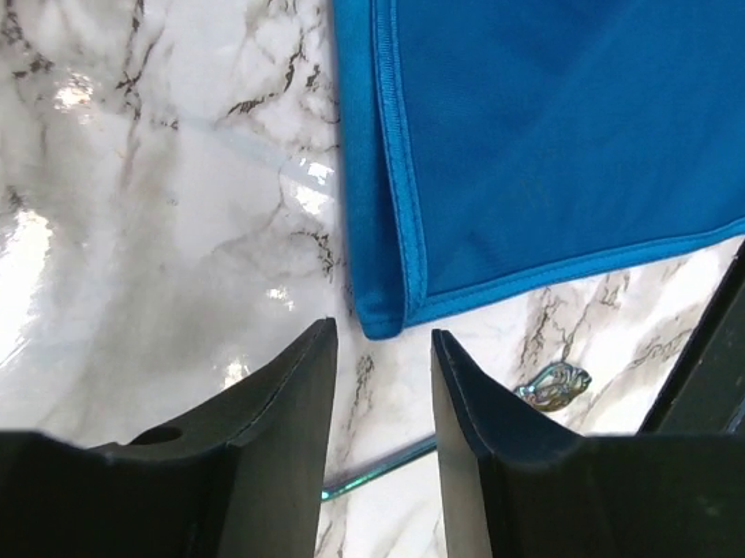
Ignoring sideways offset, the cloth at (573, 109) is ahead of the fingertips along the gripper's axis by 8.7 cm.
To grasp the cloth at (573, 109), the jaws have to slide right.
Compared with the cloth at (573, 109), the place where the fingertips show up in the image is lower.
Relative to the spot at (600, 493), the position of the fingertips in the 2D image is higher.
